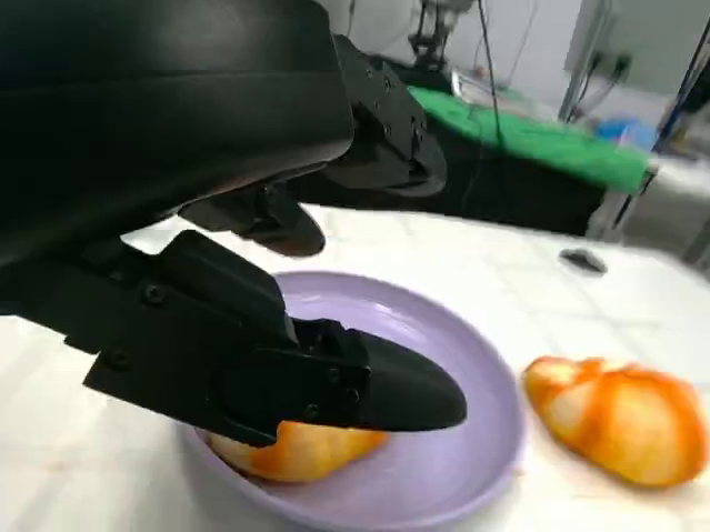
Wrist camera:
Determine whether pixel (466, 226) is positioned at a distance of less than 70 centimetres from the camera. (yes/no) yes
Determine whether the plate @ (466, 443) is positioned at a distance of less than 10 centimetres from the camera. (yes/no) no
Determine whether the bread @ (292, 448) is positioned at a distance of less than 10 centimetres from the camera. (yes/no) no
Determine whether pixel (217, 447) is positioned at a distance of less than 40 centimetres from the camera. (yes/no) yes
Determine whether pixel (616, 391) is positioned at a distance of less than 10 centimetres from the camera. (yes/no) no
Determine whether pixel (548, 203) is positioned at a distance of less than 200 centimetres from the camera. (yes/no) yes
